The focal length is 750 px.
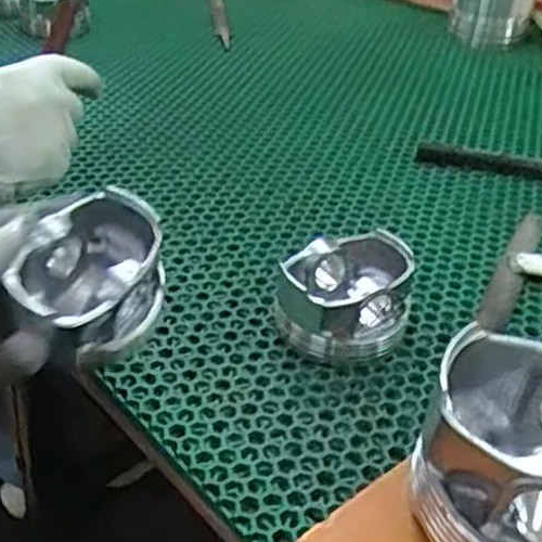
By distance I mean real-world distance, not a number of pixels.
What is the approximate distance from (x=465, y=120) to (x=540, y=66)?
0.181m

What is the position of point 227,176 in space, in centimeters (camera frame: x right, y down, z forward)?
(-3.7, -8.0, 62.9)

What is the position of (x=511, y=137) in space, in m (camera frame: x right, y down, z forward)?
(0.218, -0.123, 0.714)

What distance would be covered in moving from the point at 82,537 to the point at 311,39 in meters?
0.766

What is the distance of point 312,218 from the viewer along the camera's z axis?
58.9cm

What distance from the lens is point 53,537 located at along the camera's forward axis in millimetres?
1082

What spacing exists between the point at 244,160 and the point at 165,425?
1.010 feet

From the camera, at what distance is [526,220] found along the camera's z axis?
599 mm

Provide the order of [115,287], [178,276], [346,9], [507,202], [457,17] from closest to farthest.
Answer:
[115,287], [178,276], [507,202], [457,17], [346,9]

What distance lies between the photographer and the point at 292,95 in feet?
2.590

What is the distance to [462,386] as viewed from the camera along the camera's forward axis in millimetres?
257

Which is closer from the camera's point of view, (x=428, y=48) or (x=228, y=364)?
(x=228, y=364)

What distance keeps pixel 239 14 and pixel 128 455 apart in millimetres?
616

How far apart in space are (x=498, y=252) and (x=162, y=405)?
0.283 meters

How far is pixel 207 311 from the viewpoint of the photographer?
1.602ft

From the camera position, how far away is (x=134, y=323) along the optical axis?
37.7 centimetres

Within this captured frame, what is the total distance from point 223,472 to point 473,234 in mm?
294

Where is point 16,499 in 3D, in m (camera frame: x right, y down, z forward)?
(-0.372, 0.334, 1.072)

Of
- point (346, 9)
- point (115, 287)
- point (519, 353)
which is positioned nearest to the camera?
point (519, 353)

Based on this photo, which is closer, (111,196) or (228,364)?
(111,196)

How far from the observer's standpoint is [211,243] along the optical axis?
1.801ft

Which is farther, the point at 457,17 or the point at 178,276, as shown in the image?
the point at 457,17

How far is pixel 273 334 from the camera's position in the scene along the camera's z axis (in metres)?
0.475
